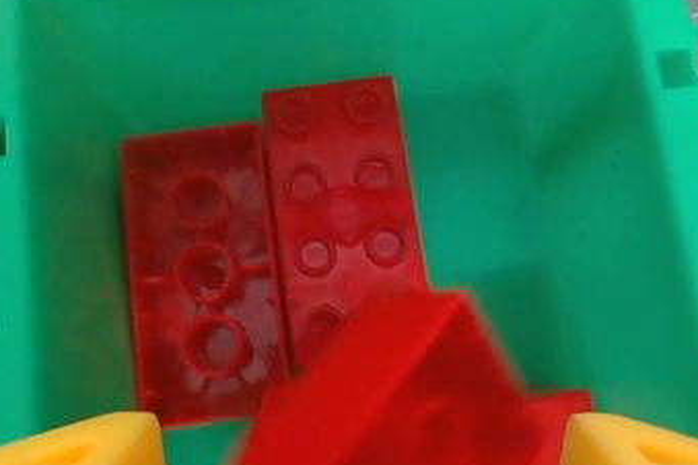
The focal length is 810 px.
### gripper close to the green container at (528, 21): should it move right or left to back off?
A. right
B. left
B.

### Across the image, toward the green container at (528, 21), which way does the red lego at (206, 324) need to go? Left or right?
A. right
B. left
A.

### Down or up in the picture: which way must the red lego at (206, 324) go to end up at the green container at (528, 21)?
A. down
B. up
B.

